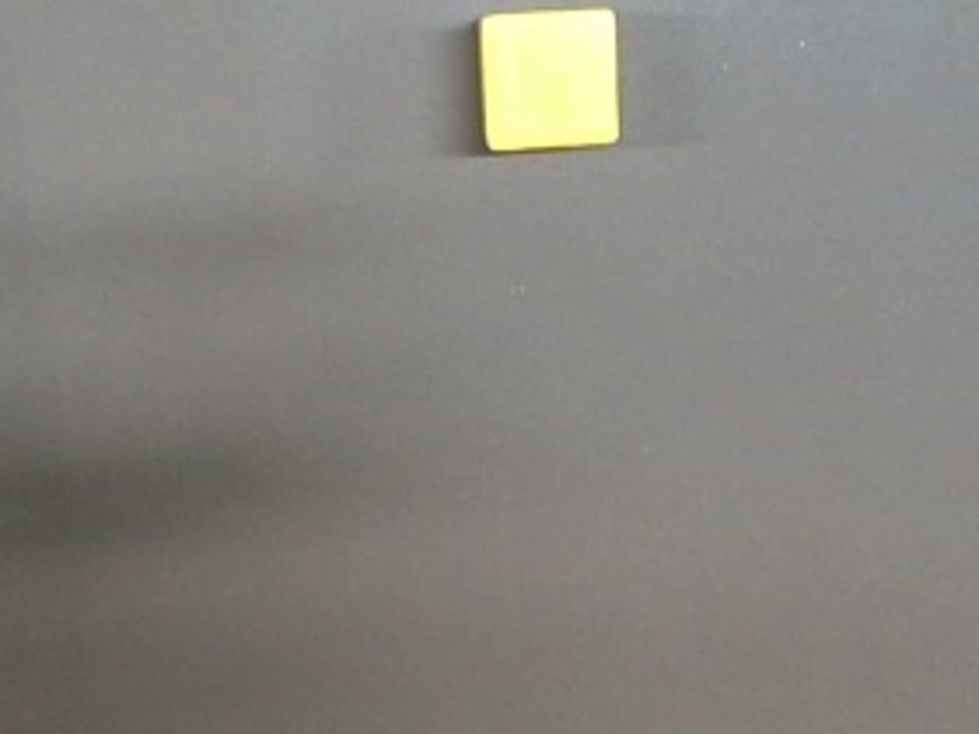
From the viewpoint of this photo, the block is 510 millimetres away.
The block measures 50 millimetres across.
